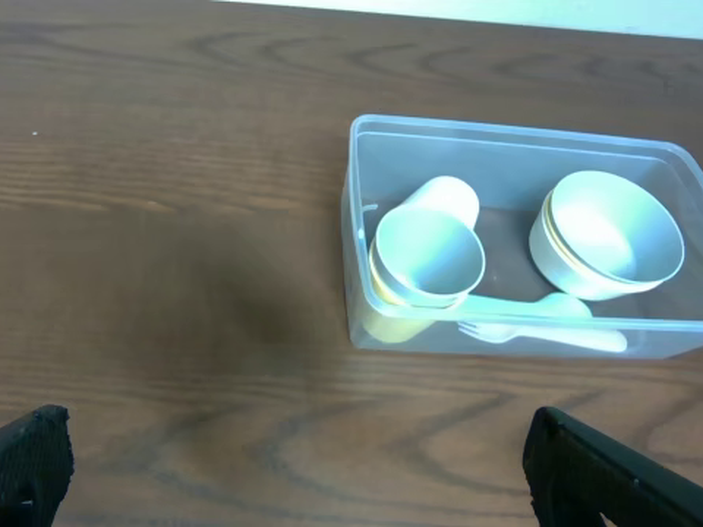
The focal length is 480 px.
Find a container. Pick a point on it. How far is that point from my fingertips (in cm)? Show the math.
Where the fingertips would meet: at (286, 436), depth ~ 9.5 cm
Container: at (511, 160), depth ~ 43.4 cm
Forward = object depth - fingertip depth = 43.4 - 9.5 = 33.9 cm
Right of the fingertips ~ 20.2 cm
Down from the fingertips ~ -13.2 cm
Straight-line distance = sqrt(forward**2 + right**2 + down**2) = sqrt(33.9**2 + 20.2**2 + (-13.2)**2) = 41.6 cm
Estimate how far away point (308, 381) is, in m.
0.381
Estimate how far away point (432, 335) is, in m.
0.360
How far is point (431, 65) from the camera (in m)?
0.598
